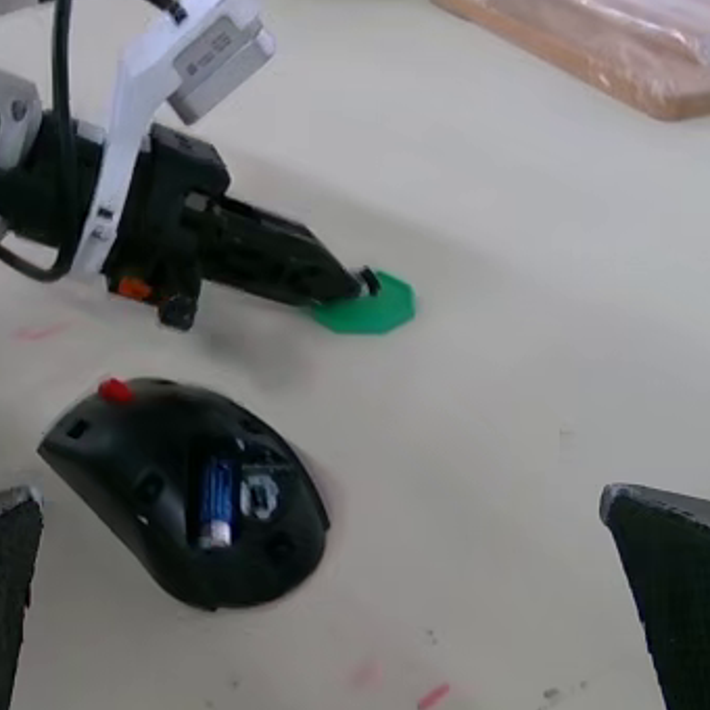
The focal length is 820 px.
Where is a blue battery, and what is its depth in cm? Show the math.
Pixel: (218, 472)
Edges: (215, 548), (219, 459)
Apparent span = sqrt((219 - 215)**2 + (548 - 459)**2) = 89 px
True span ~ 2.7 cm
Distance from the camera = focal length * true span / apparent span = 820 * 2.7 / 89 = 24.9 cm
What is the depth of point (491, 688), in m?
0.221
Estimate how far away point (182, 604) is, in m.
0.252
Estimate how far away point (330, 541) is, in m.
0.264
